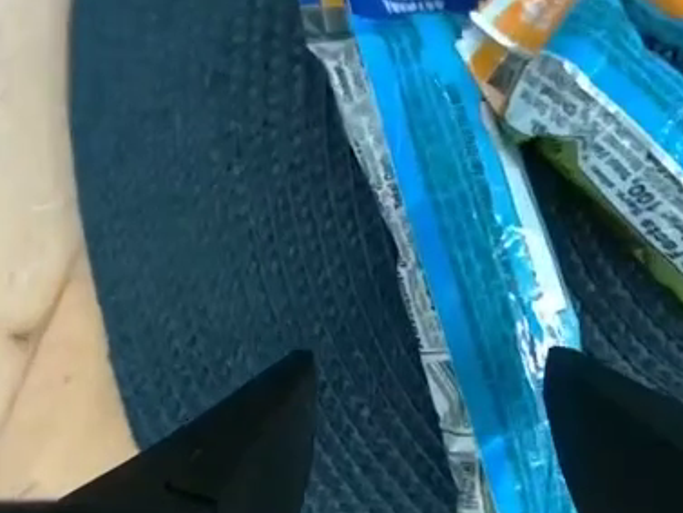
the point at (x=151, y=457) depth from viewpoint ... 7 cm
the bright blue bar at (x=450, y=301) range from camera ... 12 cm
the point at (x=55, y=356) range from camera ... 15 cm
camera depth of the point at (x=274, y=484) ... 8 cm
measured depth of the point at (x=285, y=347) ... 14 cm
